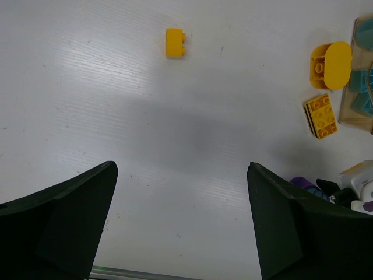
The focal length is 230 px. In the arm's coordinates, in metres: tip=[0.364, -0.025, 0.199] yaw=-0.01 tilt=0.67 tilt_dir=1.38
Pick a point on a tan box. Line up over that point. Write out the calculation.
Tan box: at (362, 82)
Where the gripper would land: (164, 125)
Error right in the image ≈ 0.284 m
Error up in the image ≈ 0.063 m
Image right, in the arm's axes = (cos(yaw), sin(yaw)) = (cos(-0.01), sin(-0.01)) = (1.000, -0.010)
Image up, in the arm's axes = (-sin(yaw), cos(yaw)) = (0.010, 1.000)
Move = error right × image right + error up × image up = 0.284 × (1.000, -0.010) + 0.063 × (0.010, 1.000) = (0.285, 0.060) m
Target = tip + move = (0.364, -0.025) + (0.285, 0.060) = (0.649, 0.035) m
Length of the move = √(0.285² + 0.060²) = 0.291 m
Lined up before the move (within 0.02 m)? 0.291 ≥ 0.02, so no
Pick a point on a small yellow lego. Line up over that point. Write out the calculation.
Small yellow lego: at (175, 43)
Where the gripper would land: (164, 125)
Error right in the image ≈ 0.012 m
Error up in the image ≈ 0.103 m
Image right, in the arm's axes = (cos(yaw), sin(yaw)) = (cos(-0.01), sin(-0.01)) = (1.000, -0.010)
Image up, in the arm's axes = (-sin(yaw), cos(yaw)) = (0.010, 1.000)
Move = error right × image right + error up × image up = 0.012 × (1.000, -0.010) + 0.103 × (0.010, 1.000) = (0.013, 0.103) m
Target = tip + move = (0.364, -0.025) + (0.013, 0.103) = (0.377, 0.078) m
Length of the move = √(0.013² + 0.103²) = 0.104 m
Lined up before the move (within 0.02 m)? 0.104 ≥ 0.02, so no
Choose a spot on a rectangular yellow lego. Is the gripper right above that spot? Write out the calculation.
Rectangular yellow lego: at (321, 115)
Where the gripper would land: (164, 125)
Error right in the image ≈ 0.228 m
Error up in the image ≈ 0.014 m
Image right, in the arm's axes = (cos(yaw), sin(yaw)) = (cos(-0.01), sin(-0.01)) = (1.000, -0.010)
Image up, in the arm's axes = (-sin(yaw), cos(yaw)) = (0.010, 1.000)
Move = error right × image right + error up × image up = 0.228 × (1.000, -0.010) + 0.014 × (0.010, 1.000) = (0.228, 0.012) m
Target = tip + move = (0.364, -0.025) + (0.228, 0.012) = (0.592, -0.013) m
Length of the move = √(0.228² + 0.012²) = 0.228 m
Lined up (within 0.02 m)? 0.228 ≥ 0.02, so no
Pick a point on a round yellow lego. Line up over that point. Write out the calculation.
Round yellow lego: at (331, 57)
Where the gripper would land: (164, 125)
Error right in the image ≈ 0.219 m
Error up in the image ≈ 0.093 m
Image right, in the arm's axes = (cos(yaw), sin(yaw)) = (cos(-0.01), sin(-0.01)) = (1.000, -0.010)
Image up, in the arm's axes = (-sin(yaw), cos(yaw)) = (0.010, 1.000)
Move = error right × image right + error up × image up = 0.219 × (1.000, -0.010) + 0.093 × (0.010, 1.000) = (0.220, 0.091) m
Target = tip + move = (0.364, -0.025) + (0.220, 0.091) = (0.584, 0.066) m
Length of the move = √(0.220² + 0.091²) = 0.238 m
Lined up before the move (within 0.02 m)? 0.238 ≥ 0.02, so no
